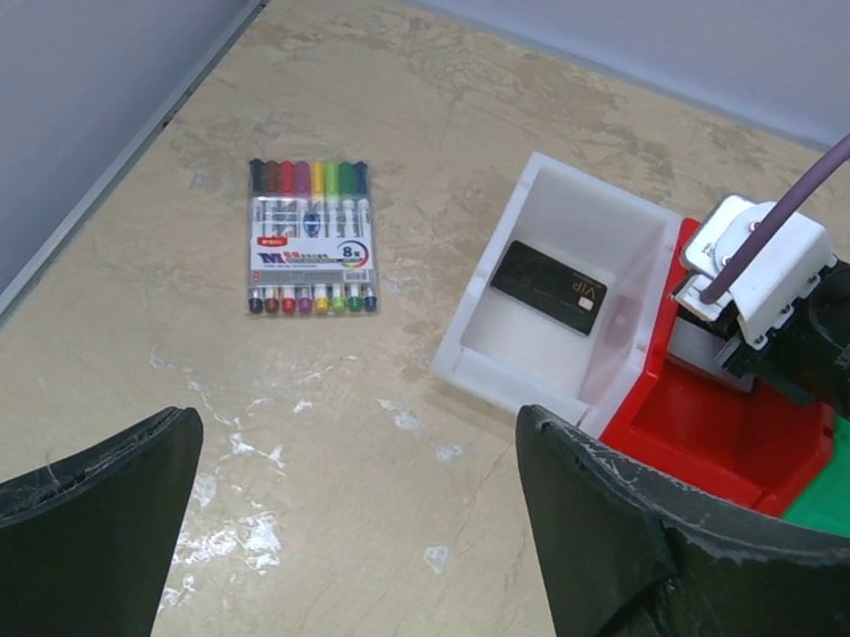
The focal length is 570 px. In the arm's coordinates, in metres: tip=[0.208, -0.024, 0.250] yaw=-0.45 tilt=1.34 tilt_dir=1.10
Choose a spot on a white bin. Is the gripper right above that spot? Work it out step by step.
White bin: at (515, 358)
Where the gripper would land: (330, 551)
Gap right in the picture ≈ 0.133 m
Gap up in the picture ≈ 0.140 m
Picture right, in the arm's axes = (cos(yaw), sin(yaw)) = (cos(-0.45), sin(-0.45)) = (0.900, -0.435)
Picture up, in the arm's axes = (-sin(yaw), cos(yaw)) = (0.435, 0.900)
Move = gap right * picture right + gap up * picture up = 0.133 * (0.900, -0.435) + 0.140 * (0.435, 0.900) = (0.181, 0.068) m
New position = tip + move = (0.208, -0.024) + (0.181, 0.068) = (0.389, 0.044) m
Distance to move = sqrt(0.181^2 + 0.068^2) = 0.193 m
Lined up (within 0.02 m)? 0.193 >= 0.02, so no
